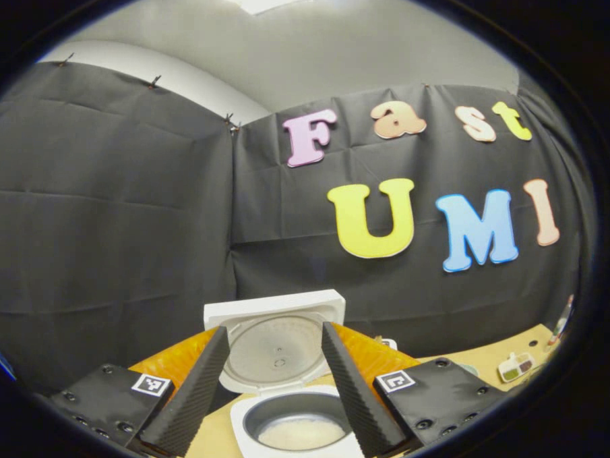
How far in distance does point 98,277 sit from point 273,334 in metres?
0.626

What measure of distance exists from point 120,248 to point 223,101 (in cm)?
228.6

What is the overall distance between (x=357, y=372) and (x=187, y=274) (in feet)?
3.011

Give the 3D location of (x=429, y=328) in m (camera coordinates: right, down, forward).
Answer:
(0.503, 0.425, 0.650)

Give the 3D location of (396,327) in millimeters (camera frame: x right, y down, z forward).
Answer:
(375, 427, 710)

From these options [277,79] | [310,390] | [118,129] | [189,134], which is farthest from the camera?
[277,79]

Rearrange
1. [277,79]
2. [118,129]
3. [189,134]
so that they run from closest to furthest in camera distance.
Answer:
[118,129] < [189,134] < [277,79]

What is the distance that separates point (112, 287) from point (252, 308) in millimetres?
596

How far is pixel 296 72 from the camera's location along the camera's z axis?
1.931m

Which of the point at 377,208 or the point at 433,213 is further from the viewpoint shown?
the point at 377,208

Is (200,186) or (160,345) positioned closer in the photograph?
(160,345)

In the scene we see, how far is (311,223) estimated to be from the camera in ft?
3.084

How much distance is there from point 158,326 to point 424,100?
1.671m

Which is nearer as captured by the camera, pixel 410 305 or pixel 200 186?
pixel 410 305

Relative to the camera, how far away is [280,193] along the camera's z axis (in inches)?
40.93

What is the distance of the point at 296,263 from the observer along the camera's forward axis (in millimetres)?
934

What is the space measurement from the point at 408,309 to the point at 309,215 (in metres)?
0.613

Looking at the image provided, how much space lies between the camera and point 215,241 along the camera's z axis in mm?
1007

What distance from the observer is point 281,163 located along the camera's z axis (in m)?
1.078

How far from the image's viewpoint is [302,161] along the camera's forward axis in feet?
3.381

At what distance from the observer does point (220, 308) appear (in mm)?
304

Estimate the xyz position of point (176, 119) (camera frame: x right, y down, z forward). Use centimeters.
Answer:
(-64.3, -66.3, 84.1)

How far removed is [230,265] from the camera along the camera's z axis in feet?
3.521
